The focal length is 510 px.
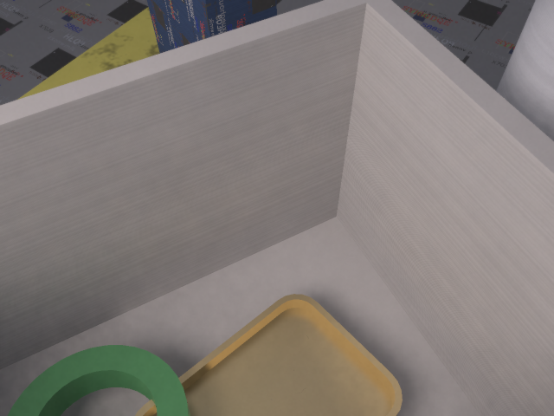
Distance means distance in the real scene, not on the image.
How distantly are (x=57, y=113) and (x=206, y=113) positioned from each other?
0.08 meters

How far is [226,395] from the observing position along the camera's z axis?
0.36m

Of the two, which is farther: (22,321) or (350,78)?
(22,321)

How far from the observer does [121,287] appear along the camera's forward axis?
0.39 metres

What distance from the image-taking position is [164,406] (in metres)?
0.33

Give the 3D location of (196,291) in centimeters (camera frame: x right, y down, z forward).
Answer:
(-6.7, 7.0, 42.9)

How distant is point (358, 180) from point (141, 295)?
196 mm

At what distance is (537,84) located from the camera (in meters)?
0.27

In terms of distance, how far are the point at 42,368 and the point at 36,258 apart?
12.0 centimetres

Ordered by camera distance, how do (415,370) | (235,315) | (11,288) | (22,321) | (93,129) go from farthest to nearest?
(235,315)
(415,370)
(22,321)
(11,288)
(93,129)

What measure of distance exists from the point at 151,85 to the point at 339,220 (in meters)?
0.25

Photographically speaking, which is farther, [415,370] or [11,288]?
[415,370]

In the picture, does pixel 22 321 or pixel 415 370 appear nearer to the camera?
pixel 22 321

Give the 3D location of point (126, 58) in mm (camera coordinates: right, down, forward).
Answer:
(-180, -179, 613)

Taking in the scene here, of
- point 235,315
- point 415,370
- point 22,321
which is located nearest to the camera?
point 22,321

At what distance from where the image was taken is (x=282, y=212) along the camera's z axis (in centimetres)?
42.1

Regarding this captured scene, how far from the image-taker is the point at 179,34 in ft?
1.46

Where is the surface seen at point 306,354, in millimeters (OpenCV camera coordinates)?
(22, 109, 382)

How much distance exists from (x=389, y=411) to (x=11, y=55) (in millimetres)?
1765

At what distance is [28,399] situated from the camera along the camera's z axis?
1.081 feet

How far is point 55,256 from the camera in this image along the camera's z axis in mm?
328

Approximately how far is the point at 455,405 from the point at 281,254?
180 millimetres

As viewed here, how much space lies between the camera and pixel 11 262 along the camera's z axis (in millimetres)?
313
